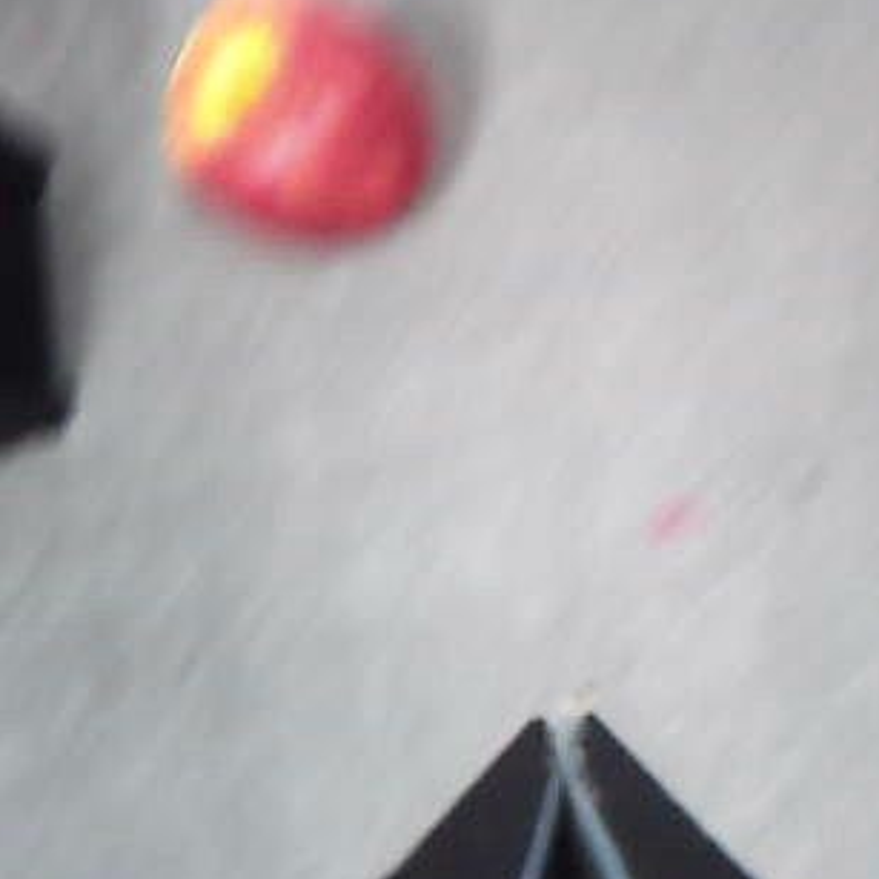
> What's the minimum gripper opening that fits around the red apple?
7.8 centimetres
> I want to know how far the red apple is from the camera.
35.8 centimetres
